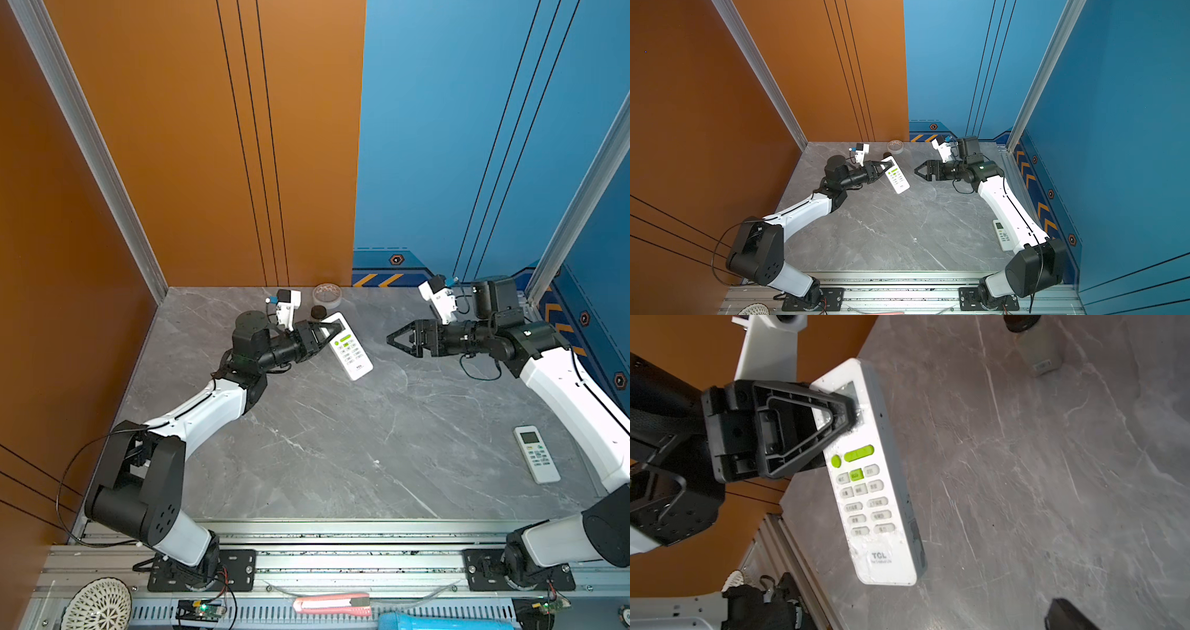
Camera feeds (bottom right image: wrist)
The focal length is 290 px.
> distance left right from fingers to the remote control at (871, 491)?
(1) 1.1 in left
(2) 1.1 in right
(1) 1.1 in left
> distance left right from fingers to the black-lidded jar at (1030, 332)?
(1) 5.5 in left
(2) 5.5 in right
(2) 5.5 in right
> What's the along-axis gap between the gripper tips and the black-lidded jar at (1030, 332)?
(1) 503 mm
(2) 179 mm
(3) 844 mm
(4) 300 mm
(4) 300 mm
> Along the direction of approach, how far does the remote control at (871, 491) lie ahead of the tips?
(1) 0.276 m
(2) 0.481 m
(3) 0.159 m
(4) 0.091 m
(4) 0.091 m
